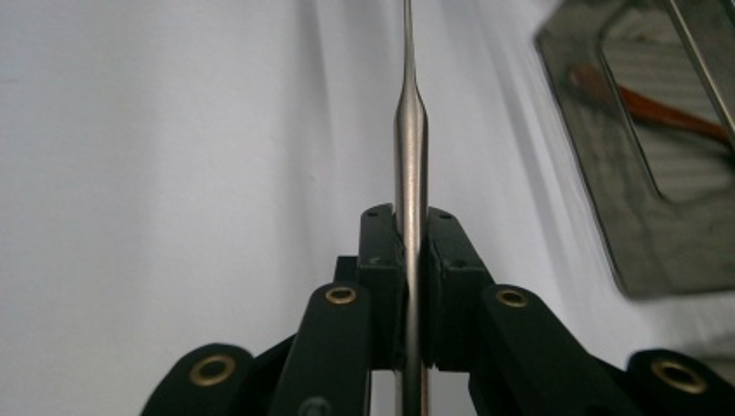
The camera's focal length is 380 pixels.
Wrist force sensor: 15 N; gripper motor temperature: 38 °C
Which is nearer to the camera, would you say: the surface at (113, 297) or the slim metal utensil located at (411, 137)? The slim metal utensil located at (411, 137).
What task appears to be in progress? Gripping a slender metal implement
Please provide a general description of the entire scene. A black gripper with brass-coloured rings at its joints holds a slim, silver metal implement above a white, slightly creased surface. At the upper right, a grey tray-like object is partly in view, with an elongated reddish-brown item visible within its outline.
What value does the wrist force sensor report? 15 N
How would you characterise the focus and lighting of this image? Rather dim and slightly soft
